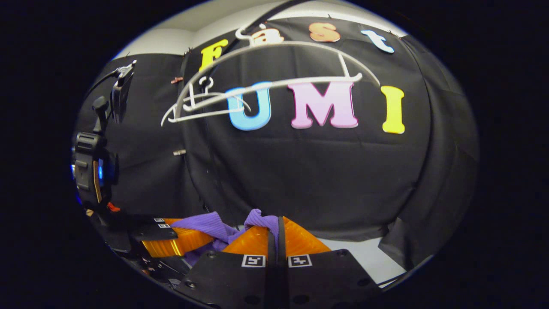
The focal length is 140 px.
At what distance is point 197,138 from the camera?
2.907 ft

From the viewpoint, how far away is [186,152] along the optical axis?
93.1cm

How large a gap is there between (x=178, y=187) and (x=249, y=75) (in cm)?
113.0

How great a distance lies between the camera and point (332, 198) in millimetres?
721

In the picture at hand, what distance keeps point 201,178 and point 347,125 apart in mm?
1105

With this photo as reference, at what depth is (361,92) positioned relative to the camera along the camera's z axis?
0.509 m

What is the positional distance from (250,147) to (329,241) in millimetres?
1002

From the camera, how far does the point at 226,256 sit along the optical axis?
0.059 meters

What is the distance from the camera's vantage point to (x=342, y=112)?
0.568 meters

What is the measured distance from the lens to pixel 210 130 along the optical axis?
83.0 cm

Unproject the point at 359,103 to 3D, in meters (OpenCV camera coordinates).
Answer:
(0.413, -0.303, 0.534)

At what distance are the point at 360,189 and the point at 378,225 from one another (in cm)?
48.4

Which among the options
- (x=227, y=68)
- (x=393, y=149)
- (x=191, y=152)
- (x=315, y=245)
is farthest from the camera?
(x=191, y=152)

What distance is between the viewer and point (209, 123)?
81.7 centimetres

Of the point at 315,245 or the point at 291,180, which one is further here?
the point at 291,180

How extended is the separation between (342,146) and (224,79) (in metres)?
0.822

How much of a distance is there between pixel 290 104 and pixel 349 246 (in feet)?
3.988

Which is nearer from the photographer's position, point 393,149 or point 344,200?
point 393,149

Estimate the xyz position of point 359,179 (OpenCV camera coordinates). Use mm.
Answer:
(461, 131, 640)

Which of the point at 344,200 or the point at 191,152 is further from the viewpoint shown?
the point at 191,152

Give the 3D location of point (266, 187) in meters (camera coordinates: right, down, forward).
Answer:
(-0.051, 0.210, 0.832)

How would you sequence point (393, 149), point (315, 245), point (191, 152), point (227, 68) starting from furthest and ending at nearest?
point (191, 152) → point (227, 68) → point (393, 149) → point (315, 245)

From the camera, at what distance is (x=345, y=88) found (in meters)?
0.529
